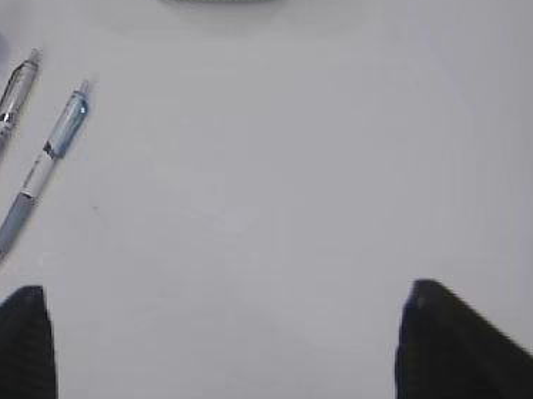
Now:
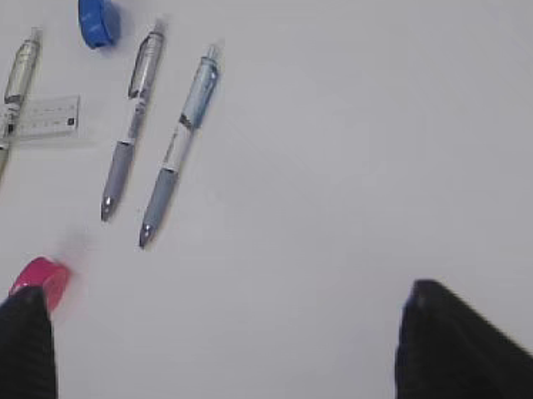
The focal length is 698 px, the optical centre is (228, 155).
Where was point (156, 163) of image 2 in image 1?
[14, 187]
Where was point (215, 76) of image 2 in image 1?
[85, 110]
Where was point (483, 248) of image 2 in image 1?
[312, 294]
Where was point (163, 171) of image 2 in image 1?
[20, 196]
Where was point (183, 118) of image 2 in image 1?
[47, 147]
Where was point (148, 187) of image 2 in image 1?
[3, 210]
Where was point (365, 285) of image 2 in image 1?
[203, 321]
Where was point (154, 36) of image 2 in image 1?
[28, 65]
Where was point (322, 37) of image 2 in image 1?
[190, 88]
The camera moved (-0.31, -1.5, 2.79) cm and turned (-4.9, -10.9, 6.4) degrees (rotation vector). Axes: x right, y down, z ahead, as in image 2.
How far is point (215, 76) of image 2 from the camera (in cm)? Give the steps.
In image 1: (85, 110)
Lens distortion: small
Corrected for the turn = (85, 110) rotated by (4.9, 10.9, -6.4) degrees = (212, 60)
Disparity in y = 60 − 76 = -16 px
Pixels from centre = 60 − 155 = -95 px
Depth = (focal length × move down − pixels from centre × move ahead) / disparity = (698 × (-1.5) − (-95) × 2.79) / (-16) = (-1047 − (-265.05)) / (-16) = -781.95 / (-16) = 48.9 cm
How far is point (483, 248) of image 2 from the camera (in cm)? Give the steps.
In image 1: (312, 294)
Lens distortion: small
Corrected for the turn = (312, 294) rotated by (4.9, 10.9, -6.4) degrees = (462, 219)
Disparity in y = 219 − 248 = -29 px
Pixels from centre = 219 − 155 = 64 px
Depth = (focal length × move down − pixels from centre × move ahead) / disparity = (698 × (-1.5) − 64 × 2.79) / (-29) = (-1047 − 178.56) / (-29) = -1225.56 / (-29) = 42.3 cm
